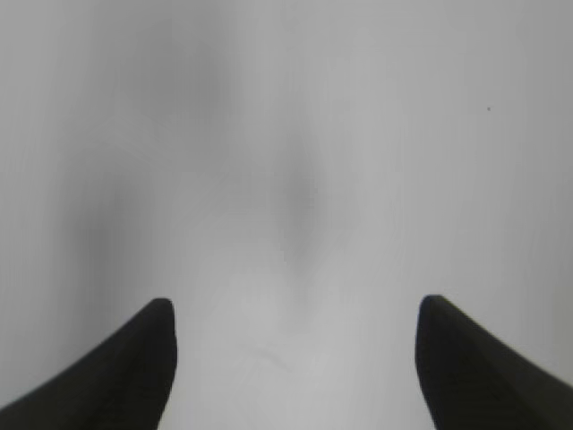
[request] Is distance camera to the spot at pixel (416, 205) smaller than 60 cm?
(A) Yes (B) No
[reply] (A)
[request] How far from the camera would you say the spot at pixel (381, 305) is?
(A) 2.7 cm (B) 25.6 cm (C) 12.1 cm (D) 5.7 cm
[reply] (B)
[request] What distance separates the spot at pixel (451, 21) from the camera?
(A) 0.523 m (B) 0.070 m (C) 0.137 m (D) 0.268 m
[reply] (D)
